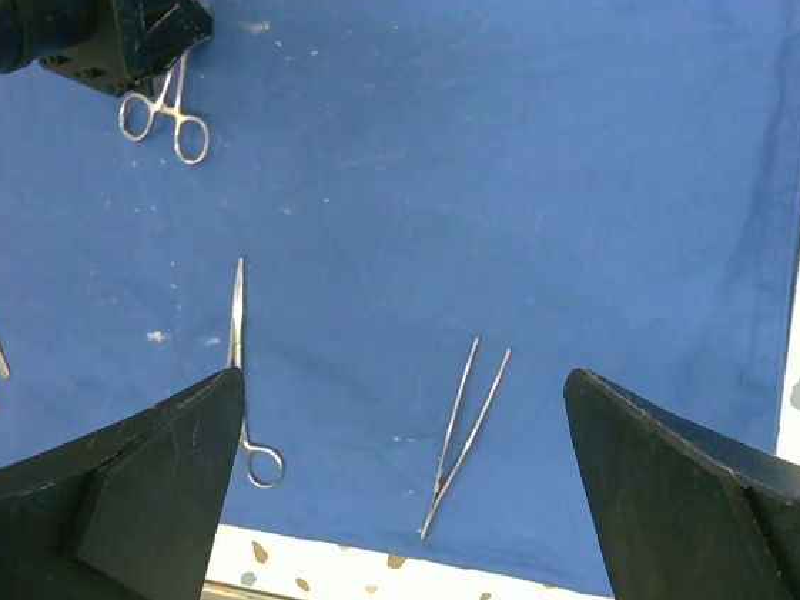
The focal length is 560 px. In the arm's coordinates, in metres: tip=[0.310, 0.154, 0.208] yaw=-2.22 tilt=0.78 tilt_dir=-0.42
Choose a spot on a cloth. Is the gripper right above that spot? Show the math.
Cloth: pixel (545, 160)
Spot straight below the gripper: (477, 306)
Gap right in the picture ≈ 0.038 m
Gap up in the picture ≈ 0.083 m
Picture right, in the arm's axes = (cos(yaw), sin(yaw)) = (cos(-2.22), sin(-2.22)) = (-0.605, -0.797)
Picture up, in the arm's axes = (-sin(yaw), cos(yaw)) = (0.797, -0.605)
Move = gap right × picture right + gap up × picture up = 0.038 × (-0.605, -0.797) + 0.083 × (0.797, -0.605) = (0.043, -0.081) m
Goal = tip + move = (0.310, 0.154) + (0.043, -0.081) = (0.353, 0.073) m
Distance to move = √(0.043² + (-0.081)²) = 0.092 m
Lined up (within 0.02 m)? 0.092 ≥ 0.02, so no
